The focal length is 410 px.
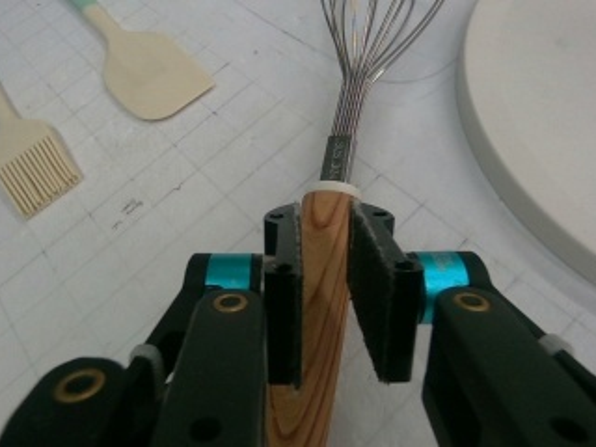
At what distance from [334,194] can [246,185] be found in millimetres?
60

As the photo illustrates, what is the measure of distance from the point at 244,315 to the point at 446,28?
178 millimetres

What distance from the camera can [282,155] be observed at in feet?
0.55

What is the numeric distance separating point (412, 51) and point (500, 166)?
2.88 inches

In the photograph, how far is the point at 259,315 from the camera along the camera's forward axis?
0.207 feet

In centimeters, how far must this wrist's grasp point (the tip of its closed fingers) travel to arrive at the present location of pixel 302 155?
6.5

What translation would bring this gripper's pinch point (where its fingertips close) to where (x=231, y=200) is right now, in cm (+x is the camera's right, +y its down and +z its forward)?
(-3.2, -1.6, 5.0)

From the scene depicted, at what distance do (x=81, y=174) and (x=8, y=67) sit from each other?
103 mm

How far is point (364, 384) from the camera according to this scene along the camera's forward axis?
127mm

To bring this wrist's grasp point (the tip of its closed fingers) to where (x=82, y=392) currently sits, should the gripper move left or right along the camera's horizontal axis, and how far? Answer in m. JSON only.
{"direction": "left", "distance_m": 0.034}

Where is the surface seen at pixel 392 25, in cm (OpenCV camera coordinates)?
(4.4, -9.3, 19.1)

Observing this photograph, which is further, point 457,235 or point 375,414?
point 457,235

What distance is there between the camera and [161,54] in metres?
0.21

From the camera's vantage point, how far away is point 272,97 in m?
0.18

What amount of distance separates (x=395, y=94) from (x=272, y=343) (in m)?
0.14

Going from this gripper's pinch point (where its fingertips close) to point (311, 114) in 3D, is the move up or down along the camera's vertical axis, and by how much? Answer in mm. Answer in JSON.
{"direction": "up", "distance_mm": 54}

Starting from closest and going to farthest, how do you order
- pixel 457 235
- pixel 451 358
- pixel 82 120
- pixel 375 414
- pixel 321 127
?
pixel 451 358, pixel 375 414, pixel 457 235, pixel 321 127, pixel 82 120

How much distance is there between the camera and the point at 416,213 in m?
0.15

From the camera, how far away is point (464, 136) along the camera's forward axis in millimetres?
160

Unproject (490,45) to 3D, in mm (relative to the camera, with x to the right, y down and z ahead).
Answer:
(77, -71, 163)

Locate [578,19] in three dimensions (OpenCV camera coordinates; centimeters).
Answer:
(11.1, -8.1, 16.3)

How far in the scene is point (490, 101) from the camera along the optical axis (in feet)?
0.50

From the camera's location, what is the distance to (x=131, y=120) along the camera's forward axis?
19.1 centimetres

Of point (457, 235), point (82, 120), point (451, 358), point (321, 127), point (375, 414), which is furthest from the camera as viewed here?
point (82, 120)

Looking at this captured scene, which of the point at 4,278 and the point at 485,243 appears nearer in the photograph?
the point at 485,243

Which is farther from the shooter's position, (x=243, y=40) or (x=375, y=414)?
(x=243, y=40)

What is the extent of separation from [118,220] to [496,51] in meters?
0.17
